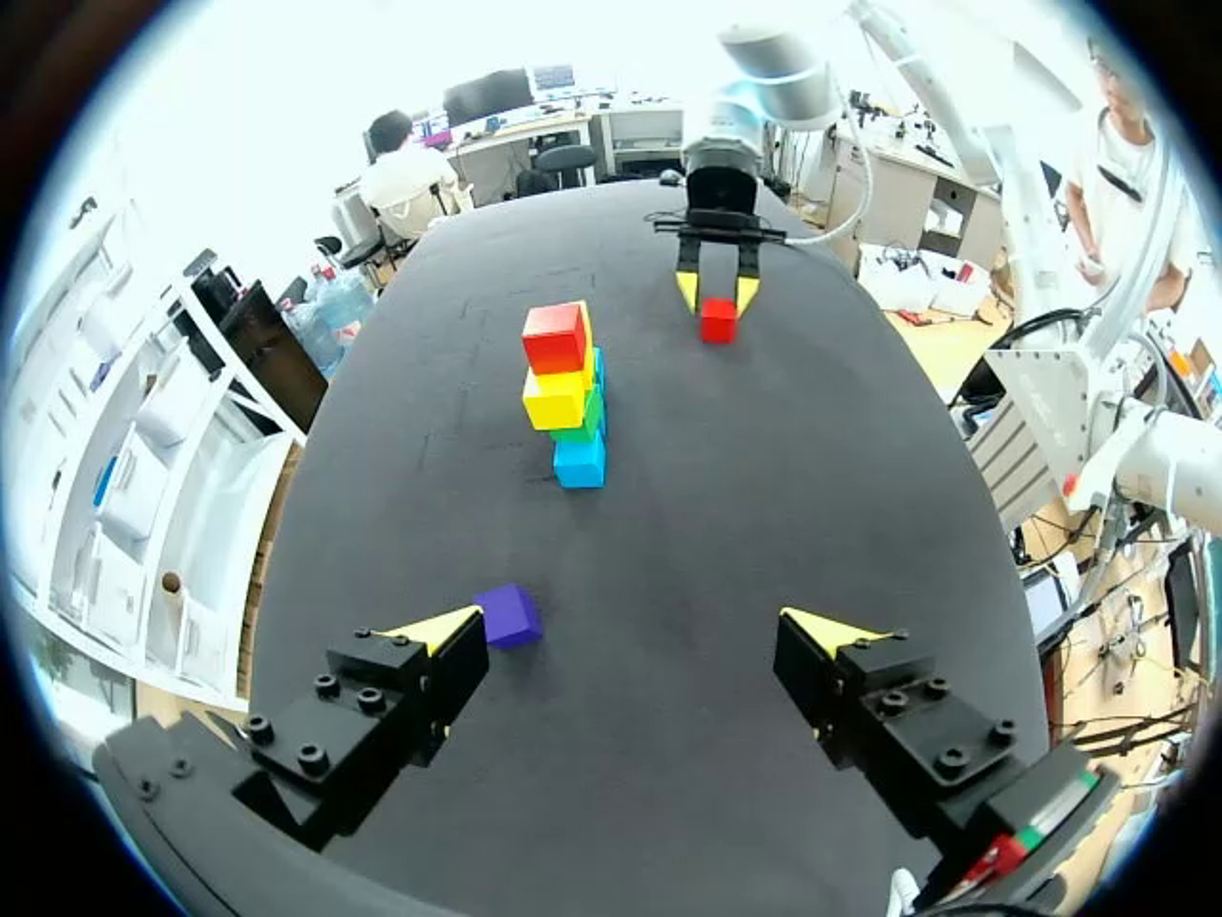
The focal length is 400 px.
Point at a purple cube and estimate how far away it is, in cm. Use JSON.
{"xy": [510, 616], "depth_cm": 21.4}
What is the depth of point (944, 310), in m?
1.530
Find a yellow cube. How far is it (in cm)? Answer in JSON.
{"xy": [554, 396], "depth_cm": 22.3}
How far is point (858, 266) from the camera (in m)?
1.631
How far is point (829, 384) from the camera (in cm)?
32.7
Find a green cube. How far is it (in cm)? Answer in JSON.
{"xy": [583, 434], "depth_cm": 26.2}
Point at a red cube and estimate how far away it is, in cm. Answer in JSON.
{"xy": [554, 335], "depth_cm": 20.7}
